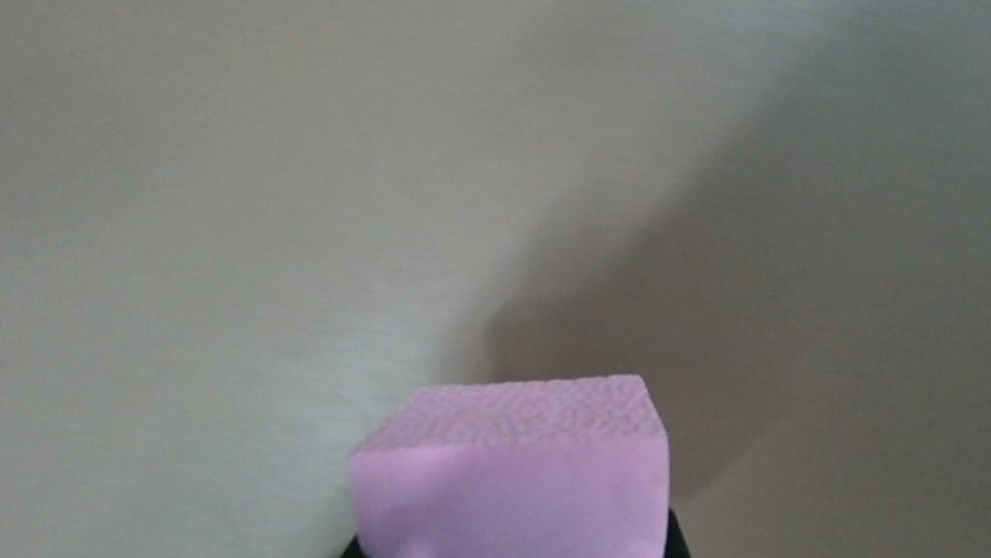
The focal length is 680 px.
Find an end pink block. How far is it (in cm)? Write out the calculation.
Location: (513, 502)
Opposite edges: (363, 546), (662, 546)
Apparent size = 662 − 363 = 299 px
Physical size ≈ 5.7 cm
Depth = focal length × physical size / apparent size = 680 × 5.7 / 299 = 13.0 cm
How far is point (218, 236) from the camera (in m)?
0.212
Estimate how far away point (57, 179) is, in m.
0.211
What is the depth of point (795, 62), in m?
0.201
